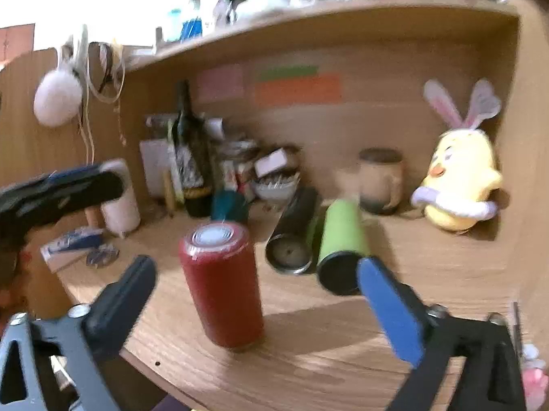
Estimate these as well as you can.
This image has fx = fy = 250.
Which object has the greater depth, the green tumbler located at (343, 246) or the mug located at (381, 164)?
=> Ranking the green tumbler located at (343, 246) and the mug located at (381, 164) by depth, the farther comes out as the mug.
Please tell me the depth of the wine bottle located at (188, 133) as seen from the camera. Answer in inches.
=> The distance between the lens and the wine bottle located at (188, 133) is 19.1 in.
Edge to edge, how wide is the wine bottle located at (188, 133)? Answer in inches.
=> To fit around the wine bottle located at (188, 133), the fingers should spread 2.7 in.
